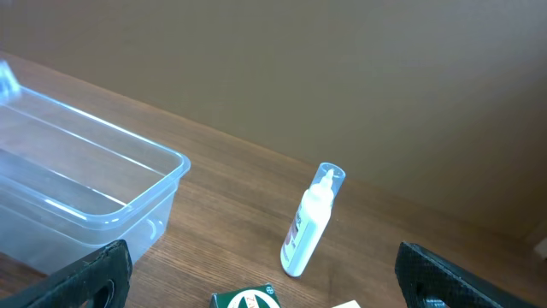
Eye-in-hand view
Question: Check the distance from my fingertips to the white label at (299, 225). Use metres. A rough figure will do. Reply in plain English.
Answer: Distance from the fingertips to the white label at (299, 225): 0.23 m.

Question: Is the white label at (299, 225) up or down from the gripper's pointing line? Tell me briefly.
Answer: Move the gripper down.

